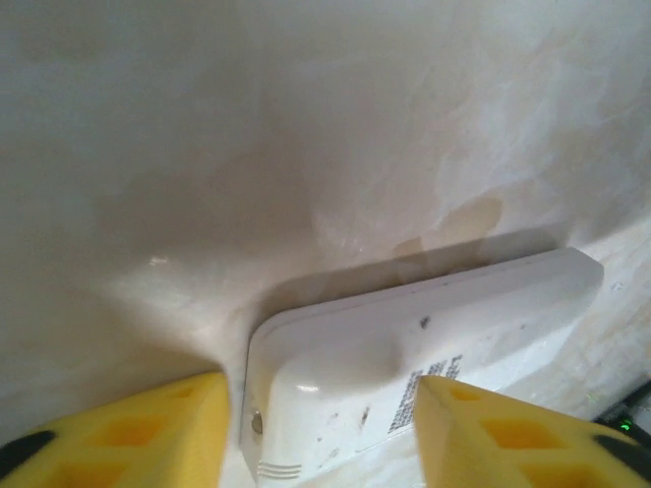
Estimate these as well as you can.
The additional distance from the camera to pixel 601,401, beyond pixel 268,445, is 27.3 centimeters.
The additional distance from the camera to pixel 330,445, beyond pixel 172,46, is 4.4 centimeters.
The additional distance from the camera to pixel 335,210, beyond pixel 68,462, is 2.6 centimeters.
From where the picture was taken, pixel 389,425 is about 10.9 centimeters away.
